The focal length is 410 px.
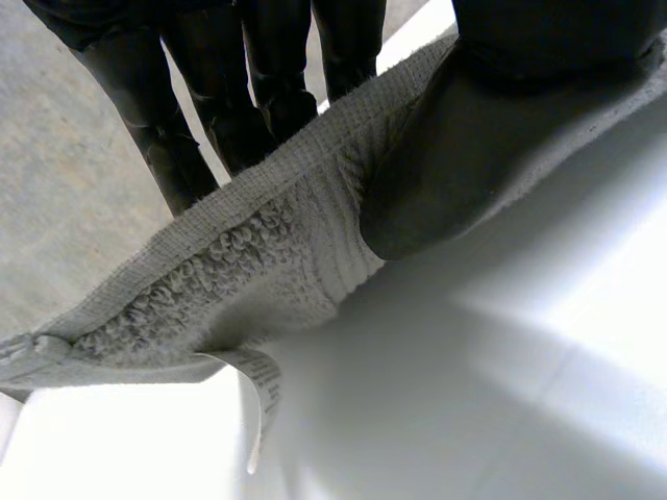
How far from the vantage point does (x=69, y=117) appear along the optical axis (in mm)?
494

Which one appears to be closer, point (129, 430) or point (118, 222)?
point (129, 430)

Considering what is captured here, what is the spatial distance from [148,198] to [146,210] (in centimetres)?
1.7

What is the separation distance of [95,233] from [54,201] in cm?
5.9

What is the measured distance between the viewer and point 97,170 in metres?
0.518

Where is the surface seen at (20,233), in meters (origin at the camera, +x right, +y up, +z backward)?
(-0.381, 0.024, -0.491)

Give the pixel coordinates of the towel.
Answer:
[262, 261]

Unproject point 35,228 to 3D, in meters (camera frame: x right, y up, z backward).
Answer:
(-0.367, 0.031, -0.498)

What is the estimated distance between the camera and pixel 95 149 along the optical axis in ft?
1.682

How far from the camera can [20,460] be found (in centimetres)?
39.2

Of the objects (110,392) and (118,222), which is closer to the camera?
(110,392)

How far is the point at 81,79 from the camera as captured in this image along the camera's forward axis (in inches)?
19.43

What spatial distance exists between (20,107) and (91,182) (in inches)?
4.21

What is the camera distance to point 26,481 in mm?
360

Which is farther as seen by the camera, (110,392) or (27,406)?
(27,406)

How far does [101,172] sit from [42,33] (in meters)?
0.163

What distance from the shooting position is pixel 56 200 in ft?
1.650

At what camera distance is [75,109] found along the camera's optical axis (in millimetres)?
495
